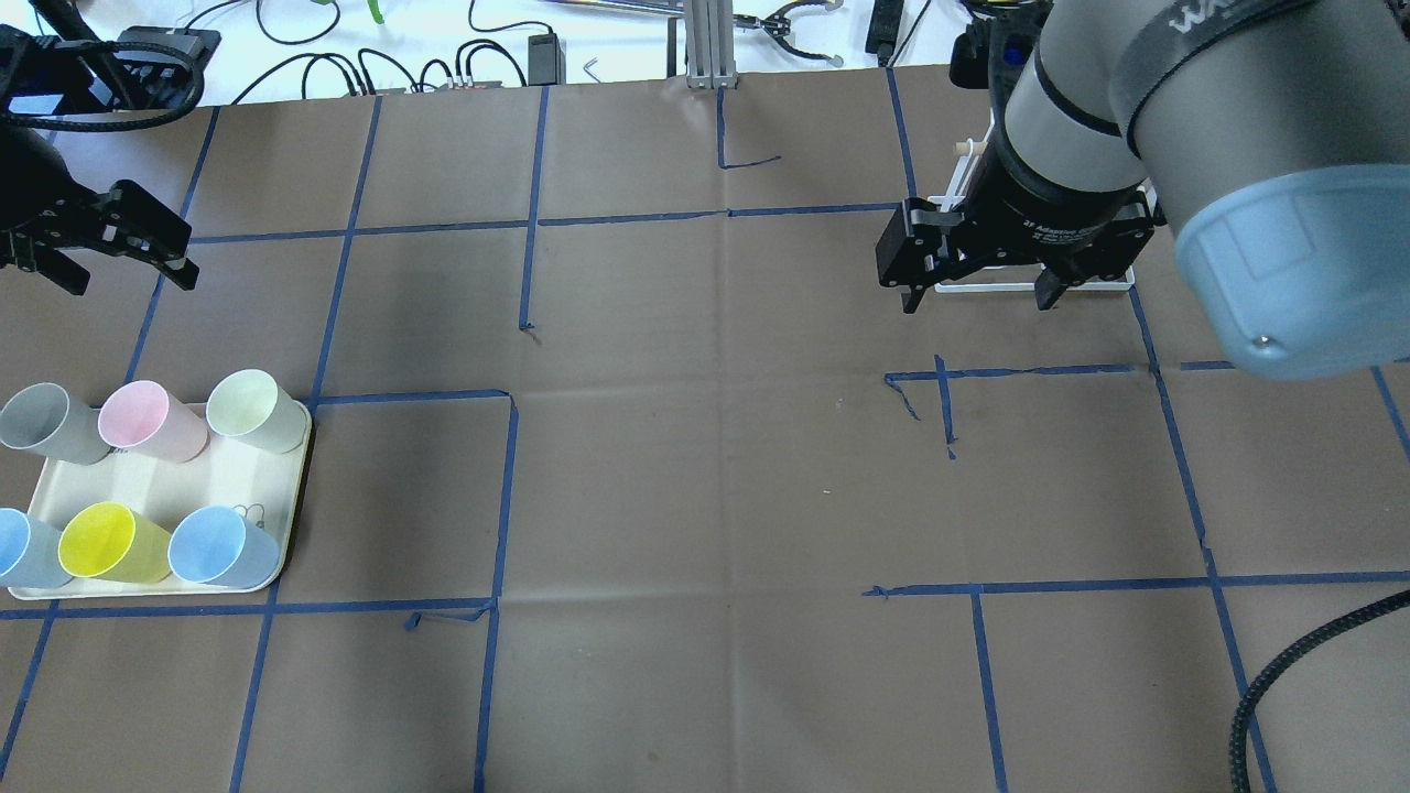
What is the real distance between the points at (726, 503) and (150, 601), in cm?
61.8
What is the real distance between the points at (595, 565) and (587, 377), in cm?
22.1
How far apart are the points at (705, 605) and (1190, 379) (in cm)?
59.4
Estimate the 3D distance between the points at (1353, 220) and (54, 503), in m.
1.14
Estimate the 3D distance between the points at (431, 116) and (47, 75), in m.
0.61
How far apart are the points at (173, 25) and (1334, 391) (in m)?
1.76
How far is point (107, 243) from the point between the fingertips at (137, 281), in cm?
8.0
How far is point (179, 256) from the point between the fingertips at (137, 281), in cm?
8.7
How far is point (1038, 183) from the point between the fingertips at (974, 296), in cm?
16.2
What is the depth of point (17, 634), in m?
0.81
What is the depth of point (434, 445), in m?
0.87
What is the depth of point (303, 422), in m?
0.88
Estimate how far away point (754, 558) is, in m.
0.80
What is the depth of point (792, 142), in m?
1.03
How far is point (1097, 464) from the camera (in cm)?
82.4
